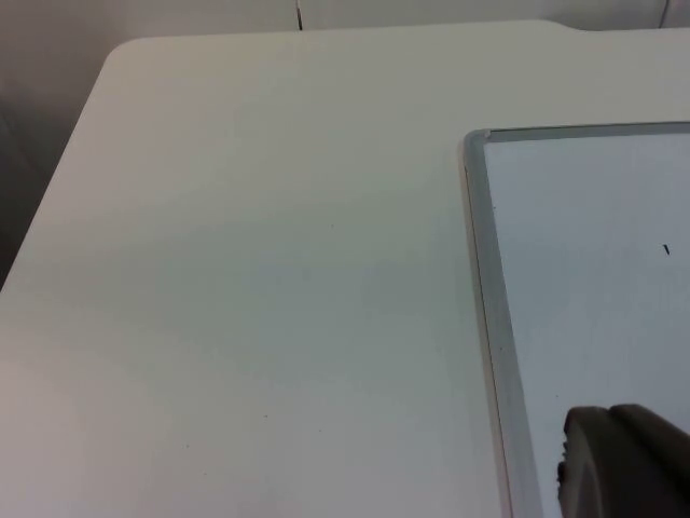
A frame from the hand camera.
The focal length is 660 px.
Distance between the point at x=189, y=106 and the point at x=456, y=120 please
Options: 180 millimetres | 260 millimetres | 125 millimetres | 375 millimetres
260 millimetres
Depth to the point at x=221, y=124, please.
Options: 133 millimetres | 375 millimetres | 223 millimetres | 631 millimetres
631 millimetres
how about the point at x=456, y=120, is it farther than 1000 millimetres from the camera
Options: No | Yes
No
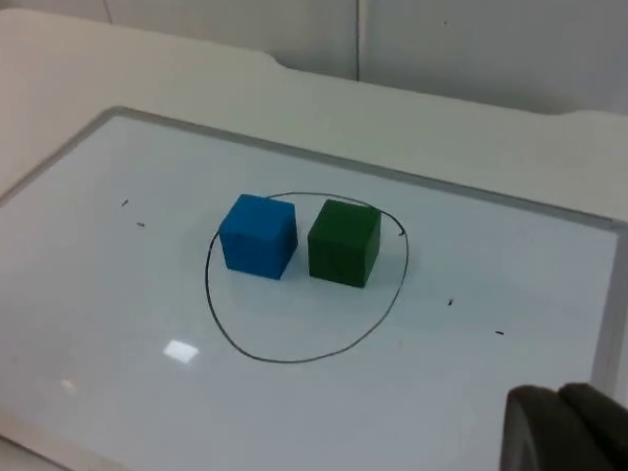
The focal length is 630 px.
Distance between the point at x=464, y=205 and the point at x=136, y=256 please
Options: 207 millimetres | 308 millimetres
308 millimetres
Depth to the point at x=136, y=256, please.
Options: 571 millimetres | 187 millimetres | 327 millimetres
571 millimetres
how about the point at x=599, y=288, is it farther than 700 millimetres from the camera
Options: No | Yes
No
